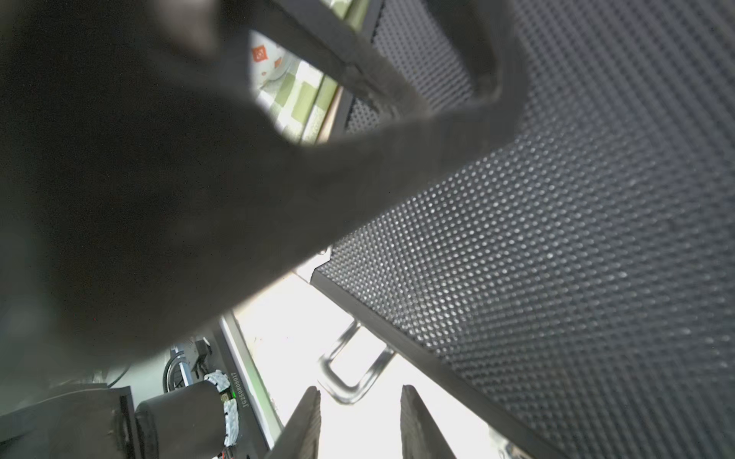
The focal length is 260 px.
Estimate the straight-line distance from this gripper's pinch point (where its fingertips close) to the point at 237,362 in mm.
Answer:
196

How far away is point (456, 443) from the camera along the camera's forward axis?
13.1cm

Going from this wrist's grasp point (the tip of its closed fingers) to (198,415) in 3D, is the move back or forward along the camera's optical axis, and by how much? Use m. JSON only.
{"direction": "forward", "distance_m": 0.118}

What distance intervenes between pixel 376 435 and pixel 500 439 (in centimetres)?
7.3

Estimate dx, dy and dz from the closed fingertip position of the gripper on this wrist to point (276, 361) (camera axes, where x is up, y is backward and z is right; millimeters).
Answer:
(-46, -123, -74)

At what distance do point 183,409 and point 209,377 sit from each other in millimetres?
33

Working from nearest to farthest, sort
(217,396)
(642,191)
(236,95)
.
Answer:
(236,95), (642,191), (217,396)

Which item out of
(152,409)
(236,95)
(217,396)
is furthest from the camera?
(217,396)

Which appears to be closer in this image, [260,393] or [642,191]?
[642,191]

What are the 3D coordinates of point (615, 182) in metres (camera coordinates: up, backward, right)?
(0.013, -0.061, 0.060)

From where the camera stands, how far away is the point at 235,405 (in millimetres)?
230

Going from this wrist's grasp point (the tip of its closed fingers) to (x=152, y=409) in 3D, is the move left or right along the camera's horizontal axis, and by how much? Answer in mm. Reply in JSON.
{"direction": "left", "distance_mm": 161}

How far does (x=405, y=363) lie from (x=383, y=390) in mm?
25

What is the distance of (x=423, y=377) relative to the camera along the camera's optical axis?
0.467 ft

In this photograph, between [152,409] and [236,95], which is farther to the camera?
[152,409]

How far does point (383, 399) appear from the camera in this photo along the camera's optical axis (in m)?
0.16

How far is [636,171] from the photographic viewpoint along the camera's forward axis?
0.192ft

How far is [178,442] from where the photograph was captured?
0.655 ft

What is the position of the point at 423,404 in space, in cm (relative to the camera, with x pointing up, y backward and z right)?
(-4.8, -8.0, 1.9)

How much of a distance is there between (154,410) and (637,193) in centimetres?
29.3

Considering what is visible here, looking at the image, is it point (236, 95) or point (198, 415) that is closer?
point (236, 95)

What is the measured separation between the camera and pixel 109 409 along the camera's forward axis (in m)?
0.18

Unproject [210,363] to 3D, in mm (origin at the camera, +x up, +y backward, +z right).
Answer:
(-113, -250, -148)

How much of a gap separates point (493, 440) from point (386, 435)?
6.2cm

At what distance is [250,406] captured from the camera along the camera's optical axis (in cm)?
22.8

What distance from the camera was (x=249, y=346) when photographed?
243mm

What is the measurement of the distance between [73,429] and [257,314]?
12.3cm
